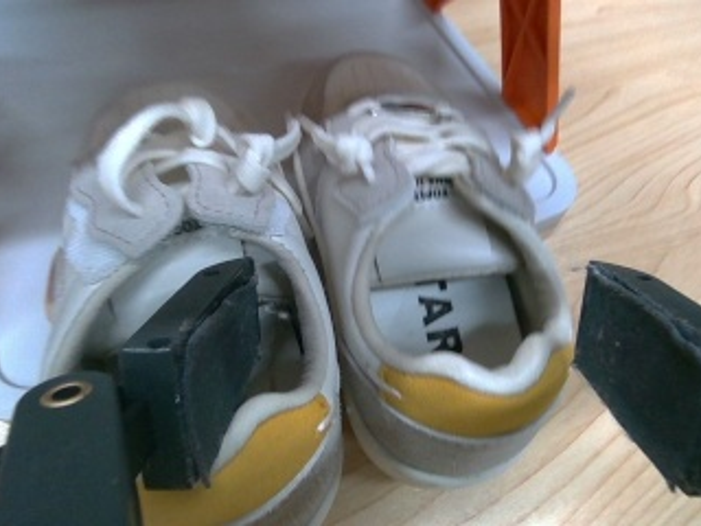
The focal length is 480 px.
what depth is the spot at pixel 660,187 at
Answer in a sentence.
I'd estimate 22.9 cm.

Depth estimate for the spot at pixel 42,20, please. Answer in a sentence.
I'd estimate 23.1 cm.

I'd like the distance from the camera to the spot at pixel 312,301. Answer in a sentence.
It's 9.2 cm away.

Between the spot at pixel 542,108 and the spot at pixel 570,428, what's closest to the camera? Tell me briefly.
the spot at pixel 570,428

Any idea how far the spot at pixel 660,187 is from the spot at pixel 312,301? Tell me briefly.
Somewhere around 21.7 cm.

What depth does the camera see the spot at pixel 415,474 at? Answer in a sentence.
I'd estimate 12.2 cm.

Q: distance between the spot at pixel 542,108 and the spot at pixel 415,474? Tell me briefly.
approx 16.8 cm

What is the depth value of the spot at pixel 548,489? Answer in a sentence.
The spot at pixel 548,489 sits about 15.8 cm away.

